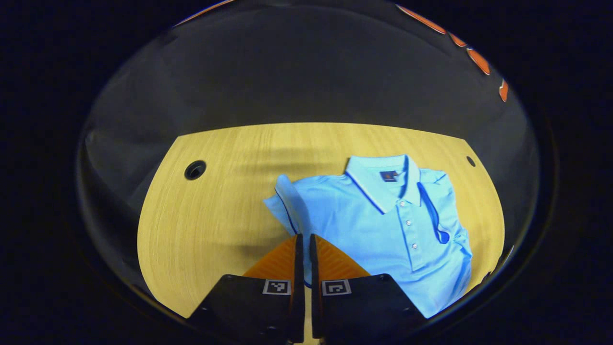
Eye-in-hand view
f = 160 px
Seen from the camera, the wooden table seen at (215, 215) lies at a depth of 21 centimetres.
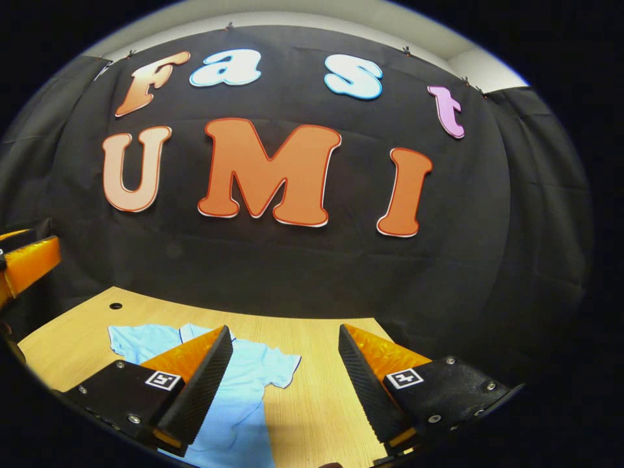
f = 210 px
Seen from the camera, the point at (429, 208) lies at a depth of 60 centimetres.
